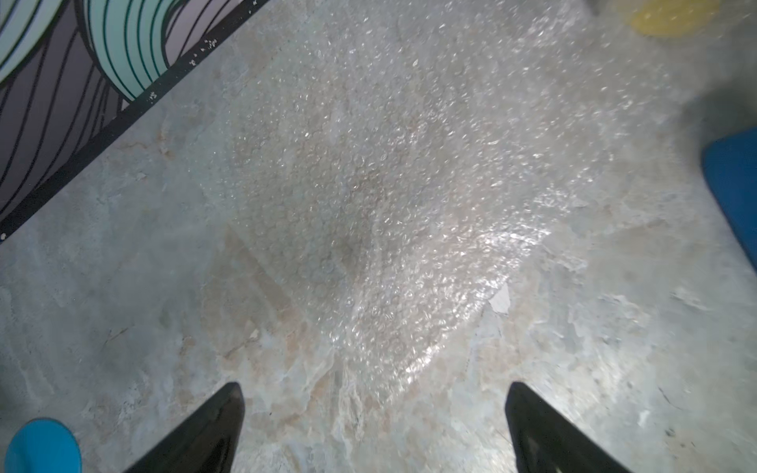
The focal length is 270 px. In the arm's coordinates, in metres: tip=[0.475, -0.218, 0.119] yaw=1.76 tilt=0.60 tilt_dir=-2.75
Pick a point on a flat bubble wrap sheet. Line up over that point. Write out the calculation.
Flat bubble wrap sheet: pixel (389, 183)
Going straight down, the gripper lands at: (393, 329)
Error right in the picture ≈ -0.001 m
Error up in the picture ≈ 0.106 m
Picture right, in the arm's axes = (cos(yaw), sin(yaw)) = (cos(1.76), sin(1.76)) = (-0.188, 0.982)
Picture up, in the arm's axes = (-sin(yaw), cos(yaw)) = (-0.982, -0.188)
Move = error right × picture right + error up × picture up = -0.001 × (-0.188, 0.982) + 0.106 × (-0.982, -0.188) = (-0.104, -0.021) m
New position = tip + move = (0.475, -0.218) + (-0.104, -0.021) = (0.371, -0.239) m
Length of the move = √((-0.104)² + (-0.021)²) = 0.106 m
Already lined up (within 0.02 m)? 0.106 ≥ 0.02, so no
